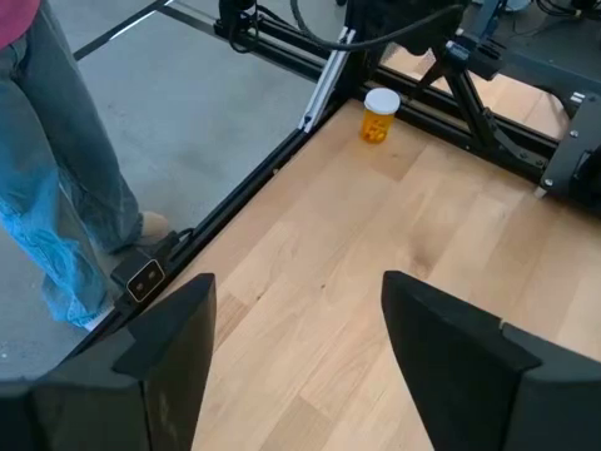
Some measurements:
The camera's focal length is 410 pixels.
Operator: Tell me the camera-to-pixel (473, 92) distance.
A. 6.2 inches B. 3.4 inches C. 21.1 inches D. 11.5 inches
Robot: C
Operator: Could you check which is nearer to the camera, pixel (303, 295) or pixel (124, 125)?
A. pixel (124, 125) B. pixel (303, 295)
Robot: B
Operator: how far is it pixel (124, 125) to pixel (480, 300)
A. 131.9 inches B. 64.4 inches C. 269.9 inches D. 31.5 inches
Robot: B
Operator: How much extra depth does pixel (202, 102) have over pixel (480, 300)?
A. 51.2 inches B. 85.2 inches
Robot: A
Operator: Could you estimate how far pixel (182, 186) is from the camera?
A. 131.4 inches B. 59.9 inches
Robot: B
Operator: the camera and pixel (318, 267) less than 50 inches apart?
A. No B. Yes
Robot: B
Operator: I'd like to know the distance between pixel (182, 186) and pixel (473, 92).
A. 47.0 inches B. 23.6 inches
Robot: A
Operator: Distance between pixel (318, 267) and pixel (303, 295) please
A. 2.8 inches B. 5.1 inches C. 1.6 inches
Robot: C
